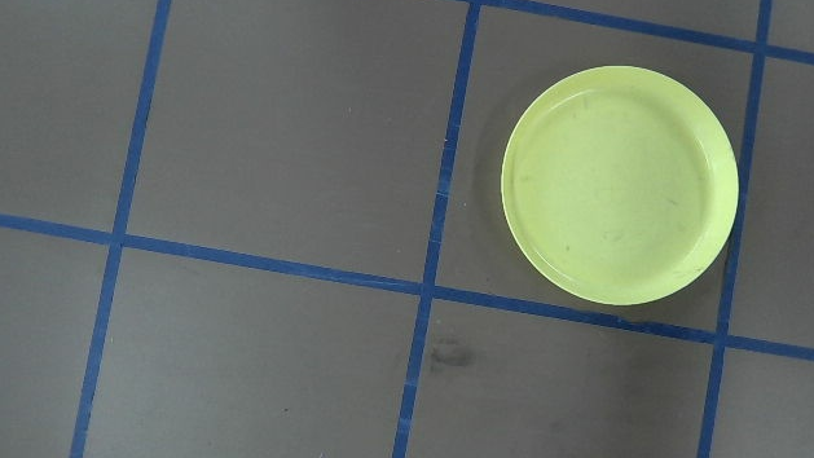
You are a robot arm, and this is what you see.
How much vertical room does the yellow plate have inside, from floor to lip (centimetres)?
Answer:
1.4
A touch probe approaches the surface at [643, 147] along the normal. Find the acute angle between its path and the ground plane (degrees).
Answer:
88
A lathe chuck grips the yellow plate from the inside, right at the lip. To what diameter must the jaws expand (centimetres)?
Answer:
17.2
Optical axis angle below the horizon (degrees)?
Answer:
84
